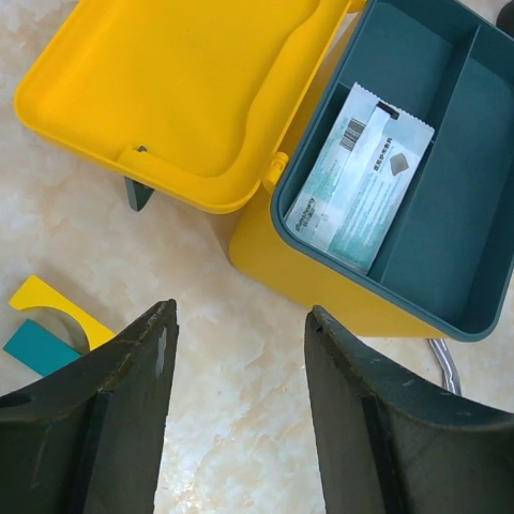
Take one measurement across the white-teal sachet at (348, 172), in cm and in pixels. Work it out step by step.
Actual size ≈ 5.9 cm
Edge pixels: (317, 156), (401, 201)
Apparent size = √((401 − 317)² + (201 − 156)²) = 95 px
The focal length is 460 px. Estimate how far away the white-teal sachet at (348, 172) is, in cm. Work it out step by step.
Depth = focal length × actual size ÷ apparent size = 460 × 5.9 ÷ 95 = 28.6 cm
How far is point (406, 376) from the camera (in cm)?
9.0
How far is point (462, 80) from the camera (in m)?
0.333
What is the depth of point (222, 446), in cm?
34.7
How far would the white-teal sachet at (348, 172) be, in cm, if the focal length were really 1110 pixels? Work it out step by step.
Depth = focal length × actual size ÷ apparent size = 1110 × 5.9 ÷ 95 = 68.9 cm
